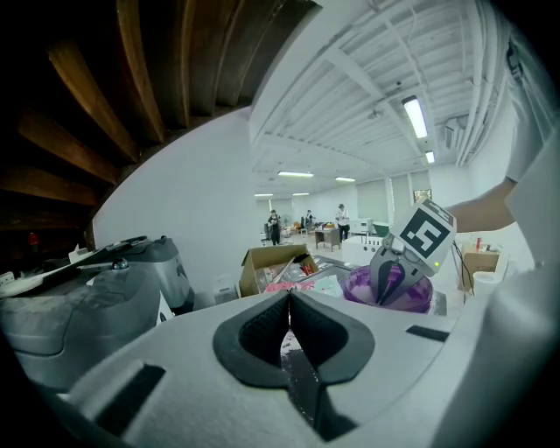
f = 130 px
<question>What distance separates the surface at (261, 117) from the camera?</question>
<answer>135.9 cm.</answer>
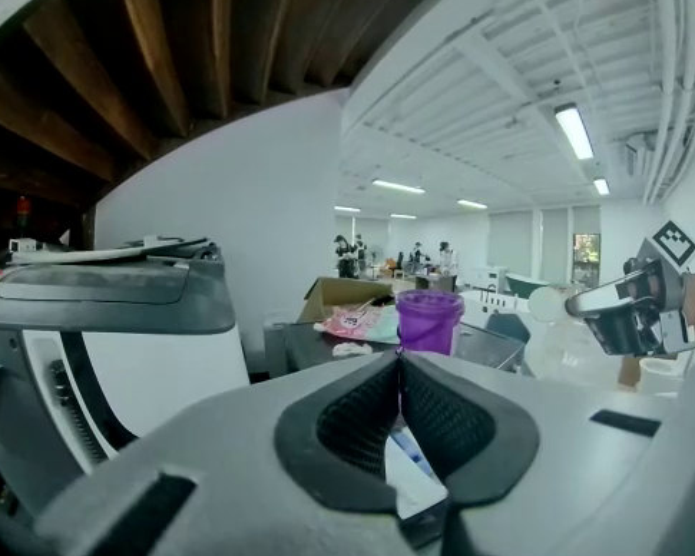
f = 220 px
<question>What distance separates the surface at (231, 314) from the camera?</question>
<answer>46.8 cm.</answer>
